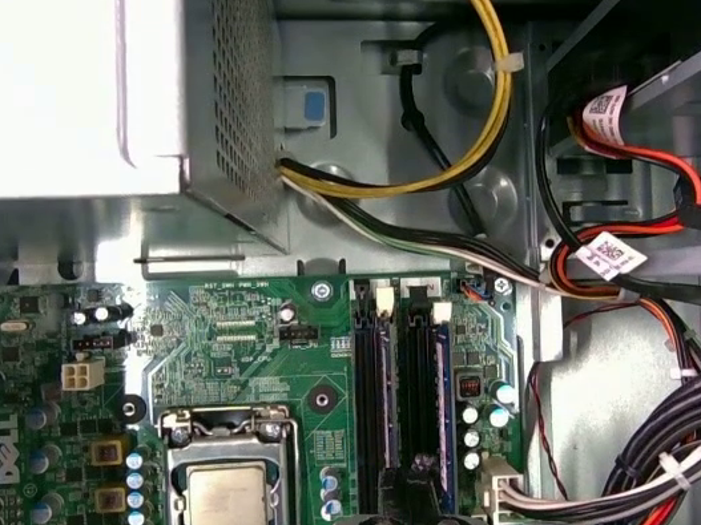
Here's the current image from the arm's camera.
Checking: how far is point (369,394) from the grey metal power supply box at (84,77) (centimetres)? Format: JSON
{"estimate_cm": 16.1}
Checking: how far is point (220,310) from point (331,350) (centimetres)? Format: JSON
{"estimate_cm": 4.7}
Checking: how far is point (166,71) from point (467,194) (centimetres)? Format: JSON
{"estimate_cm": 17.1}
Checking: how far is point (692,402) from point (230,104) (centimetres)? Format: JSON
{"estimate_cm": 16.2}
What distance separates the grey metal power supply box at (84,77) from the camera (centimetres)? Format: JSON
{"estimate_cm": 7.0}
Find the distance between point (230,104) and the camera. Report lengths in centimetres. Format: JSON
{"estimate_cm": 10.7}
